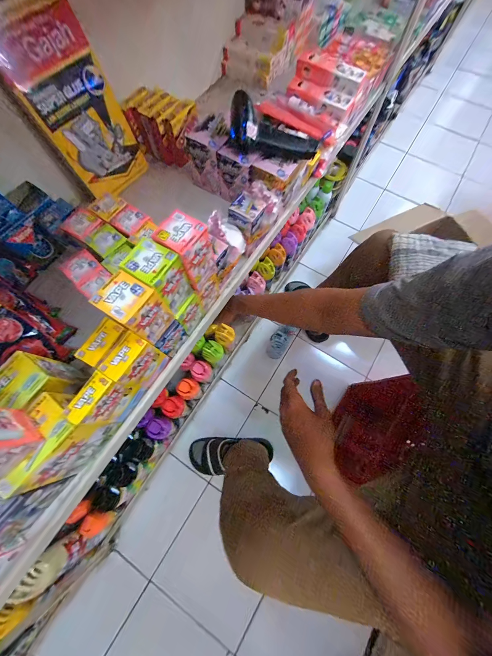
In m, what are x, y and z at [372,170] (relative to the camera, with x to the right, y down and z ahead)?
(0.632, -0.784, 1.217)

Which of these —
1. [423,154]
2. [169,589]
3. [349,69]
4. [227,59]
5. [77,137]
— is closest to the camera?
[77,137]

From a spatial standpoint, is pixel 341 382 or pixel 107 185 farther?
pixel 341 382

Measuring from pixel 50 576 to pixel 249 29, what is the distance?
4.523 feet

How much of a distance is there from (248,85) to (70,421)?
87.0 cm

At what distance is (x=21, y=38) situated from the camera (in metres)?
0.34

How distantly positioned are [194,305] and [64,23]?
45.5 centimetres

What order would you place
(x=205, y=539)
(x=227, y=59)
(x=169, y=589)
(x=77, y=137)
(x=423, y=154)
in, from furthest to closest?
(x=423, y=154), (x=205, y=539), (x=169, y=589), (x=227, y=59), (x=77, y=137)

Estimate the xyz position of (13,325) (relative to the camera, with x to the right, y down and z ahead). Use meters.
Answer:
(-0.348, -0.004, 0.365)

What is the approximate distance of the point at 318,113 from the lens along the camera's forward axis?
53.1cm

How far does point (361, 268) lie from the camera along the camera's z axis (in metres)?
0.57

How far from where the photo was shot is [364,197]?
1.26 meters

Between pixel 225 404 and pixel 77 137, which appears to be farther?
pixel 225 404

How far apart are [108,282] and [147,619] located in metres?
1.26

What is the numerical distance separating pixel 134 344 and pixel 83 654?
1083mm

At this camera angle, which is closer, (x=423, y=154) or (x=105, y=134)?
(x=105, y=134)

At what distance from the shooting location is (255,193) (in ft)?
1.42

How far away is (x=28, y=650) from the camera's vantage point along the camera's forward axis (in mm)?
648

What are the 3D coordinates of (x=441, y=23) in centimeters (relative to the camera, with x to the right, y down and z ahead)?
(102.5, -160.2, 128.3)

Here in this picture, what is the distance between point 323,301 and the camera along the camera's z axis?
414 millimetres

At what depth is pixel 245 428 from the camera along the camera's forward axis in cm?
86.8

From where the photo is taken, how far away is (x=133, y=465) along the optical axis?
0.68m

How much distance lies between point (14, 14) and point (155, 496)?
4.533 ft
